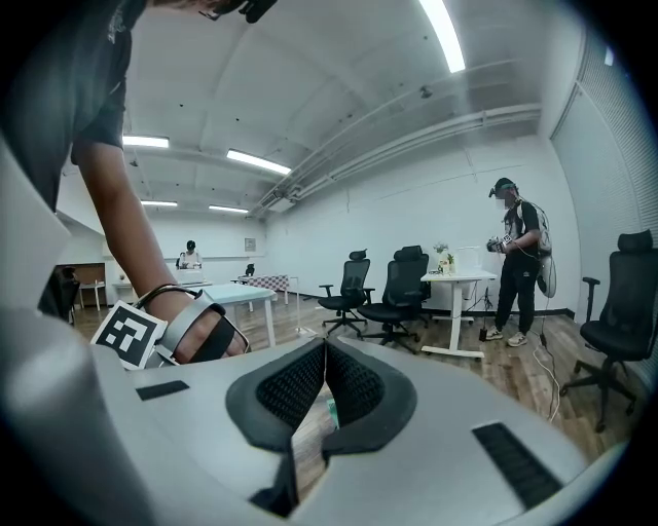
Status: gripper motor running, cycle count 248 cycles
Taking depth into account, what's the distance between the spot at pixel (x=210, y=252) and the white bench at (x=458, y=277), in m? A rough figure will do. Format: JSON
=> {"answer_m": 6.3}
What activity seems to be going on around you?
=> People wearing head-mounted gear seem to be recording demonstrations with hand-held grippers.
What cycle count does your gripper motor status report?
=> The status reports a count of 248 cycles.
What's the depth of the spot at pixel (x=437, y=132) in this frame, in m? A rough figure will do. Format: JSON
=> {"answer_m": 1.6}
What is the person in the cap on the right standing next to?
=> The person in the cap is standing next to a white table.
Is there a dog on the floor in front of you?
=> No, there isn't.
